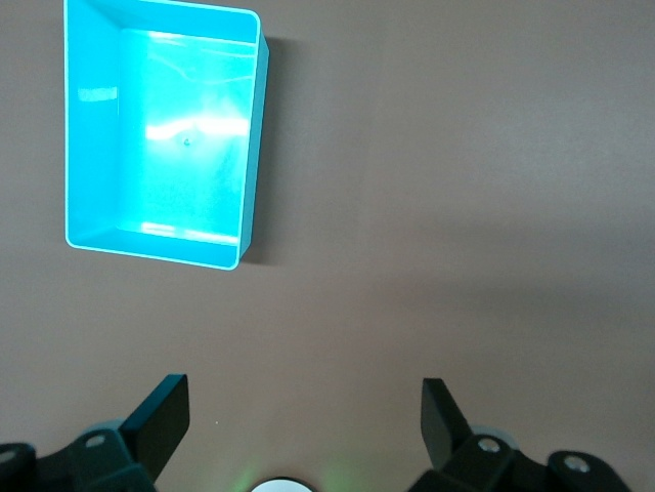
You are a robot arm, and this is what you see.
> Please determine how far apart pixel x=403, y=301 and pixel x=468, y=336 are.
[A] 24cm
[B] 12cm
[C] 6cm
B
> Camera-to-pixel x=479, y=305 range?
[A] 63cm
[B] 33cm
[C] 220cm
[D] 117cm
A
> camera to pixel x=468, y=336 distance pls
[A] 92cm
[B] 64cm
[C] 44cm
B
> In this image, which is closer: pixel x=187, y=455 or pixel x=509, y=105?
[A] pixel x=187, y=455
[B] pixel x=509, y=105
B
